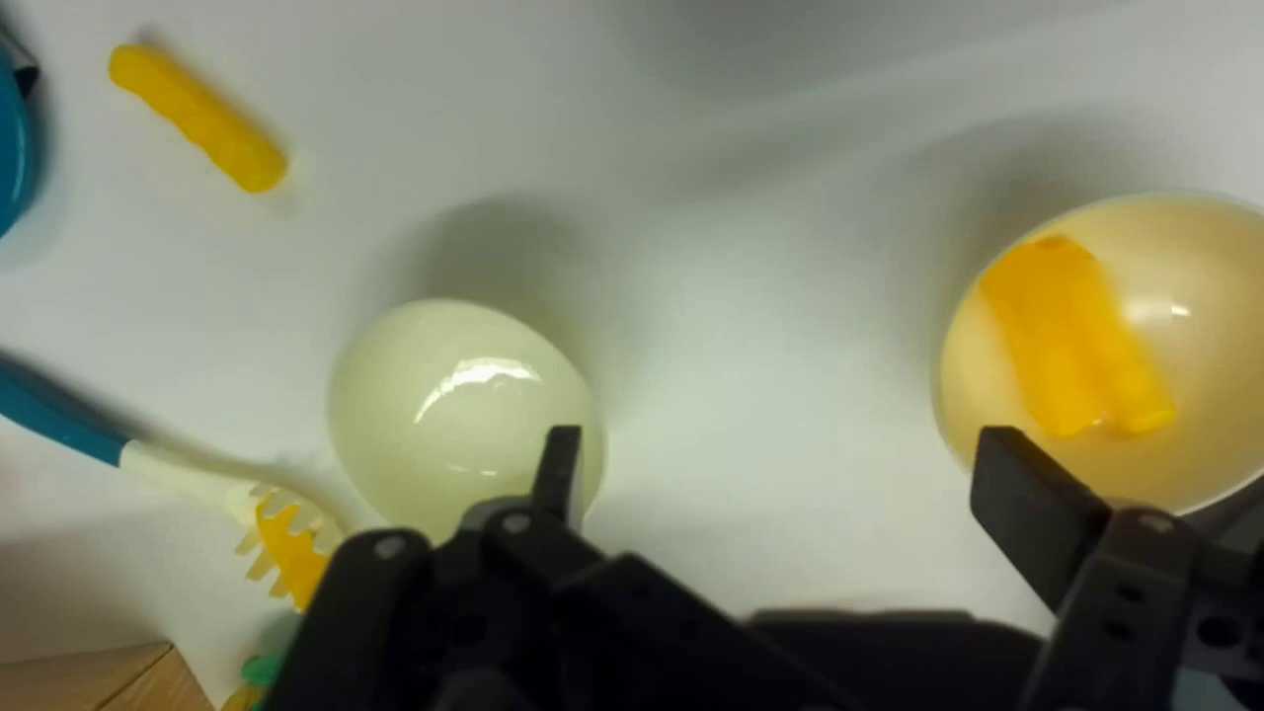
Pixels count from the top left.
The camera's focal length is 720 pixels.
Q: Order the loose yellow stick and the blue-handled pasta server by distance to the camera: which is closest?
A: the loose yellow stick
Q: Ignore everything else; how wide is the loose yellow stick? Answer in millimetres.
A: approximately 16mm
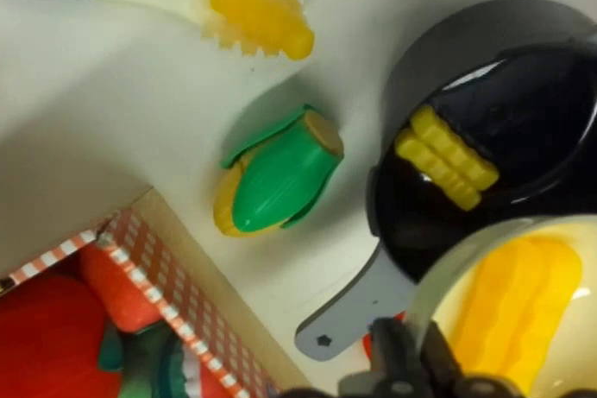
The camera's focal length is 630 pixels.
Q: Order the corn and the yellow food by distance to the camera: which is closest?
A: the yellow food
Q: Ignore everything else; how wide is the corn? Answer in millimetres.
A: approximately 42mm
